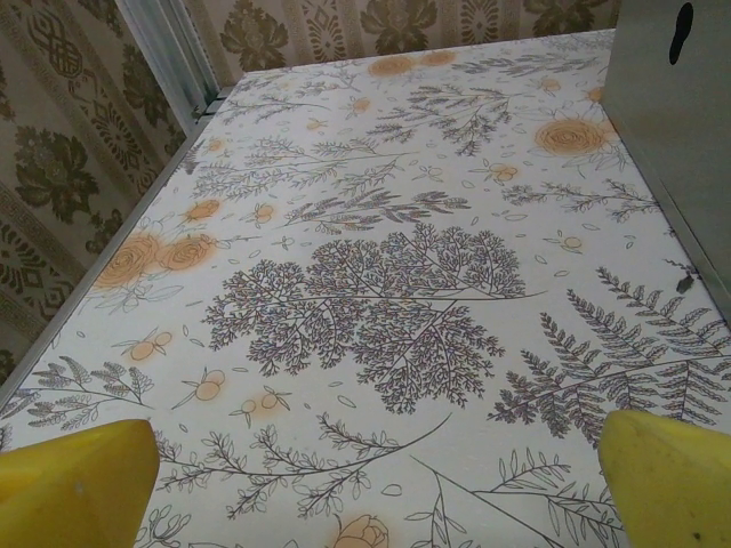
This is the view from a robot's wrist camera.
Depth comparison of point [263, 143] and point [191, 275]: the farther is point [263, 143].
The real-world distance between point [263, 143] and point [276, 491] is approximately 25.3 cm.
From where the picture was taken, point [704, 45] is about 17.6 cm away.
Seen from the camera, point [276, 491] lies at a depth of 16.1 cm.
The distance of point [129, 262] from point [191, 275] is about 4.9 cm.
